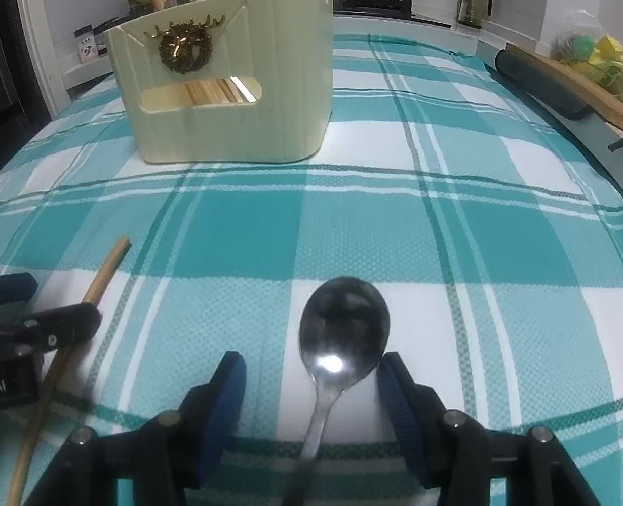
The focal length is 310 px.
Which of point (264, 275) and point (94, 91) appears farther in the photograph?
point (94, 91)

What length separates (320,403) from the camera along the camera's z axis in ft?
0.362

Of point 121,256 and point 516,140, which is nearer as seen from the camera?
point 121,256

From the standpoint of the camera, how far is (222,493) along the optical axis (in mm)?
86

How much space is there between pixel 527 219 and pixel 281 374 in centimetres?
18.8

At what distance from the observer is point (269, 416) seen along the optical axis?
0.352ft

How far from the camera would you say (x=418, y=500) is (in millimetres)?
82

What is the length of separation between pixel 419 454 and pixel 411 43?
693 millimetres

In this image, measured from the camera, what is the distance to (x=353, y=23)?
0.504m

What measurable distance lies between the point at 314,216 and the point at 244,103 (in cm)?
9.0

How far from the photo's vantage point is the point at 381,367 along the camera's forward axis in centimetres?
11.4

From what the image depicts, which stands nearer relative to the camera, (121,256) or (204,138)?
(121,256)

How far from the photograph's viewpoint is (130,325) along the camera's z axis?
5.24 inches

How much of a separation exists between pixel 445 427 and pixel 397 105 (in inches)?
11.93

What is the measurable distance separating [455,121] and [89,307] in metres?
0.333

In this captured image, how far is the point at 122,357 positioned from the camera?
12.1 cm

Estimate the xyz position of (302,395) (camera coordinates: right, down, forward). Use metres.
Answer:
(-0.004, 0.056, 0.113)

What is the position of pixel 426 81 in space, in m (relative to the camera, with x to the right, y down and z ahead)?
(0.156, -0.237, 0.359)

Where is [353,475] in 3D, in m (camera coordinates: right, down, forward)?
(0.016, 0.080, 0.091)

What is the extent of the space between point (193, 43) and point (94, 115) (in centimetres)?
34.2

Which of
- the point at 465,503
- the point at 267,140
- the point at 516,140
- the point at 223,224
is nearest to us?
the point at 465,503

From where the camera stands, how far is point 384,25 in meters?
0.500

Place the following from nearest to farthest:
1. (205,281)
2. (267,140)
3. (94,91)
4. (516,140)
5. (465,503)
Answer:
(465,503) → (205,281) → (267,140) → (516,140) → (94,91)
